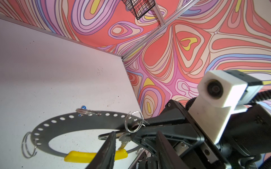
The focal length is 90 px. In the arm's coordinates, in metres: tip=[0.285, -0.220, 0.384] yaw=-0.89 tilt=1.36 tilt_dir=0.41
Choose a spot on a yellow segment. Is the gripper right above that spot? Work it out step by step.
Yellow segment: pixel (82, 156)
Where the gripper would land: (28, 166)
Error right in the picture ≈ -0.009 m (measured parallel to the ground, though from here the point appears right of the landing spot)
Error up in the picture ≈ -0.008 m (measured parallel to the ground, though from here the point appears above the landing spot)
Picture right, in the arm's axes = (cos(yaw), sin(yaw)) = (cos(-0.89), sin(-0.89)) = (0.629, -0.777)
Picture up, in the arm's axes = (-sin(yaw), cos(yaw)) = (0.777, 0.629)
Move = error right * picture right + error up * picture up = -0.009 * (0.629, -0.777) + (-0.008) * (0.777, 0.629) = (-0.012, 0.002) m
Target = tip + move = (0.285, -0.220) + (-0.012, 0.002) = (0.273, -0.218) m
Distance to move = sqrt((-0.012)^2 + 0.002^2) = 0.012 m
Lined up (within 0.02 m)? 0.012 < 0.02, so yes
